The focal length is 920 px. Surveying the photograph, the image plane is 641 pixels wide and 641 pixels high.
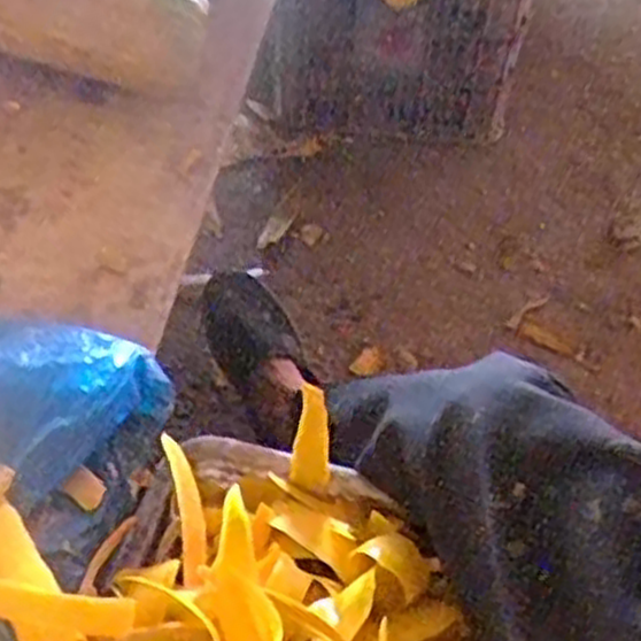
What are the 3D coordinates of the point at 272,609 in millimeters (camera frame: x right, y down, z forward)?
(-29, 174, 548)

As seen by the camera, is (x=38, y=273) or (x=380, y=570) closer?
(x=380, y=570)

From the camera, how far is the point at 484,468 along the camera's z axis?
52.8cm

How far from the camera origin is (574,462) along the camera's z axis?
51.1 cm

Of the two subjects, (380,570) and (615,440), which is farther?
(380,570)

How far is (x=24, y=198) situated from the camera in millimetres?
729

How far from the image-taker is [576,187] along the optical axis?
123.3 centimetres

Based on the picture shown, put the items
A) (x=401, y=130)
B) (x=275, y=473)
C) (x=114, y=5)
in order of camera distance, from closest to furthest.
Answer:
(x=275, y=473) < (x=114, y=5) < (x=401, y=130)

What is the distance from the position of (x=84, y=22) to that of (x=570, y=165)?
75.2cm

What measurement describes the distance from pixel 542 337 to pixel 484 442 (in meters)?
0.657

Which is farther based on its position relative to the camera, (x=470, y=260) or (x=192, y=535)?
(x=470, y=260)

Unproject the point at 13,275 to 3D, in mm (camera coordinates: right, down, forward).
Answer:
(-231, -34, 676)

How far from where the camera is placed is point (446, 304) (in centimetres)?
119.5

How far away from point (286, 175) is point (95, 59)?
588mm

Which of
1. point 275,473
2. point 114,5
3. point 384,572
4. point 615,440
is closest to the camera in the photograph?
point 615,440

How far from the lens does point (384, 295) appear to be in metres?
1.205

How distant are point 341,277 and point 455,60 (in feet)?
1.077

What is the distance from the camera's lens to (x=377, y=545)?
0.591 metres

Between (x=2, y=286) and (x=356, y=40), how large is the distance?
717 millimetres

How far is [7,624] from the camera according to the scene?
0.490m

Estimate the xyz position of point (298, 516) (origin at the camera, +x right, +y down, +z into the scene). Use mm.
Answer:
(-16, 135, 631)

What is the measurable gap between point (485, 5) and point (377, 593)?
80.3 cm

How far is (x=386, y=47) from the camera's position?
1227 millimetres
